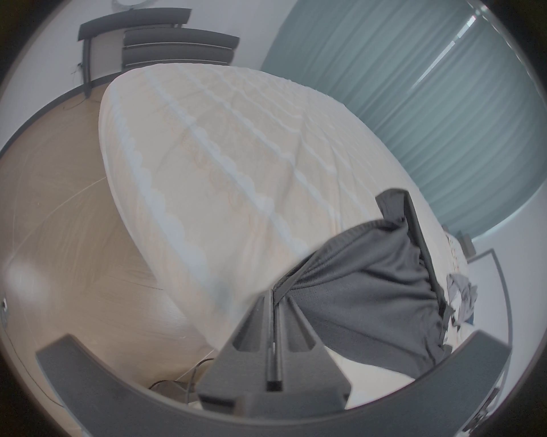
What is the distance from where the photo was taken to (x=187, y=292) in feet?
0.303

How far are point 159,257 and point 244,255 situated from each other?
67 mm

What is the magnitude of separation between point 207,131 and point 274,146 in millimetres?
87

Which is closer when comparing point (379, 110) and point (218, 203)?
point (218, 203)

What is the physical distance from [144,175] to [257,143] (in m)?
0.132

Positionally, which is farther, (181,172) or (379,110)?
(379,110)

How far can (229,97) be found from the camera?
21.0 centimetres

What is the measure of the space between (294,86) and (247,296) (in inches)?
28.20

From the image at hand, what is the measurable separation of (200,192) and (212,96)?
20.0cm

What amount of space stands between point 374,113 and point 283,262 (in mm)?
1690

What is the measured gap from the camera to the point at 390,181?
39.0 centimetres

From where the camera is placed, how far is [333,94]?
1.187 meters

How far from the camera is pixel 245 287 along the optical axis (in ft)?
0.328

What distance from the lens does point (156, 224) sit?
9.6 centimetres

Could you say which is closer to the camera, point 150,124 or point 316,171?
point 150,124

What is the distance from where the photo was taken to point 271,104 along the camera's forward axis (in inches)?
10.33

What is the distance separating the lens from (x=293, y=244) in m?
0.133

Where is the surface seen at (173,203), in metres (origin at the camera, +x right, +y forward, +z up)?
(-0.079, 0.104, 0.011)

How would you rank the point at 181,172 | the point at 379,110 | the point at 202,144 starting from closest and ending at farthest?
the point at 181,172 < the point at 202,144 < the point at 379,110

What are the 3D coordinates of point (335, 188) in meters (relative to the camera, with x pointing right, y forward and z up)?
(0.091, 0.205, 0.043)

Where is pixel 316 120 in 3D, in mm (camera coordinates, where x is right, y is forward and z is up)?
(114, 333, 254)

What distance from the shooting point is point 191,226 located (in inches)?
4.05

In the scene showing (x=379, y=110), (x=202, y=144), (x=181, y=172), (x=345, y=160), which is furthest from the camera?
(x=379, y=110)
